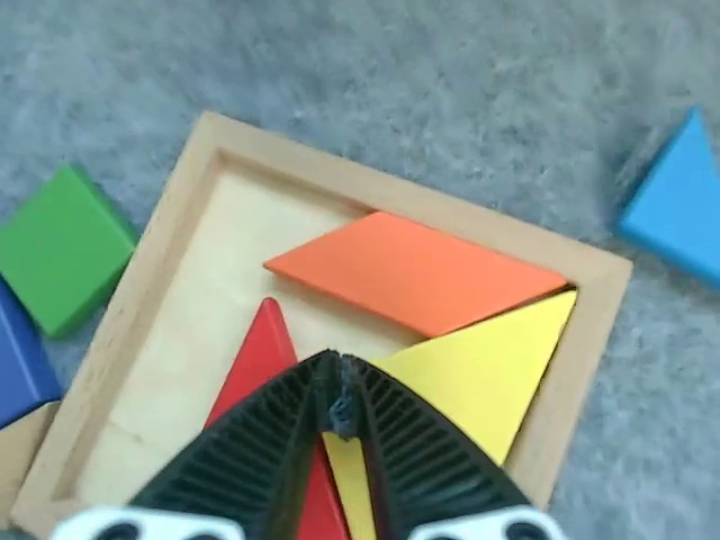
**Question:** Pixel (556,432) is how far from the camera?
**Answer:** About 131mm.

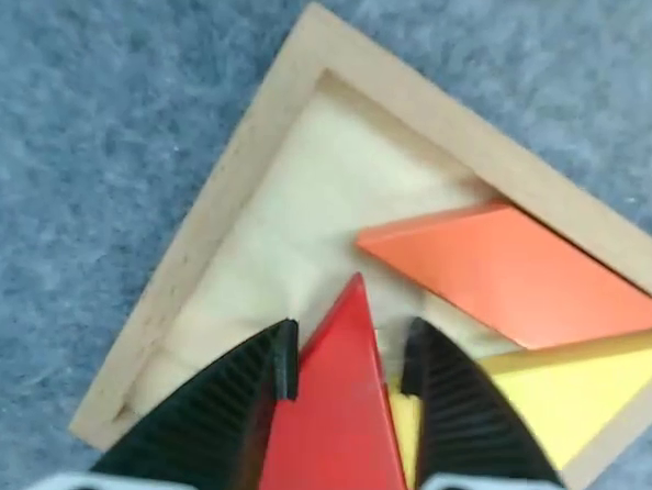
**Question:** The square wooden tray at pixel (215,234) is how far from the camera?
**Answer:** About 126mm.

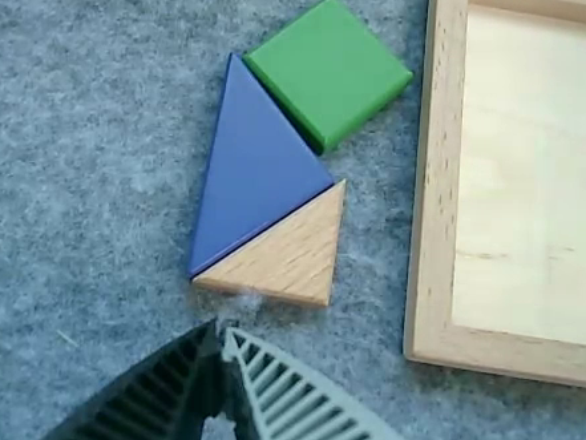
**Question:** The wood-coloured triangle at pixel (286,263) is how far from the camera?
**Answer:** About 146mm.

